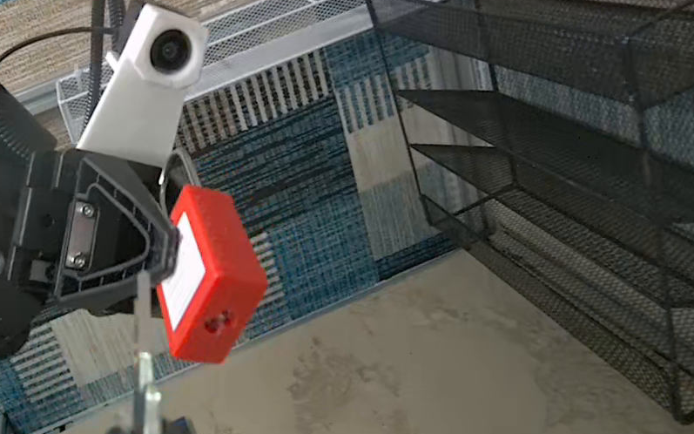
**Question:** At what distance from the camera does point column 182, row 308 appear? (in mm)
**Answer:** 197 mm

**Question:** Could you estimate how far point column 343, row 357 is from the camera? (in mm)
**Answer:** 773 mm

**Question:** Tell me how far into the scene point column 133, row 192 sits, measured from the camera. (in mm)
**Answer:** 236 mm

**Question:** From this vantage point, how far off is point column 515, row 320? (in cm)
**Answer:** 79 cm

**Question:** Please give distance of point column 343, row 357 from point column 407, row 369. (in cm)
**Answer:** 8 cm

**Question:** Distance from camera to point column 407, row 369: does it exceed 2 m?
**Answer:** No

